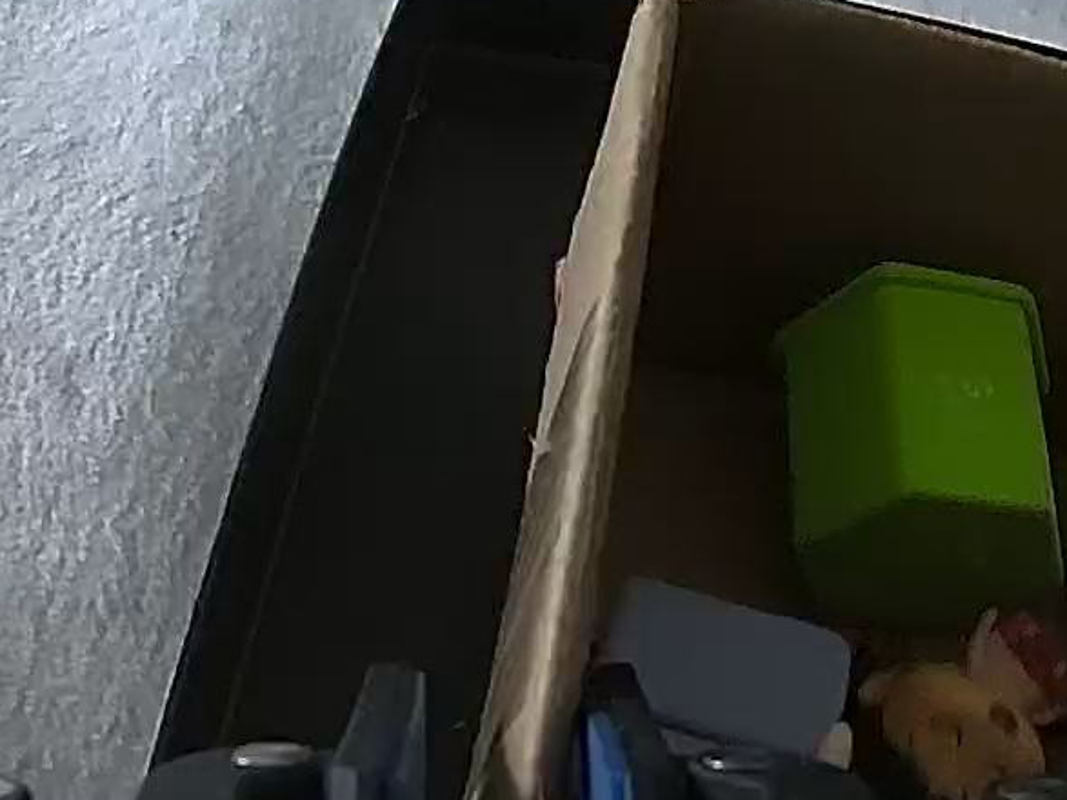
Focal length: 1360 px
Suppose a robot drags the green block located at (920,371) a little to the left. Relative to the image, is that toward the centre or away from the centre?
Answer:
Toward the centre
Which way should the camera pan to push the green block located at (920,371) further from the centre of the view, left or right?
Answer:
Left
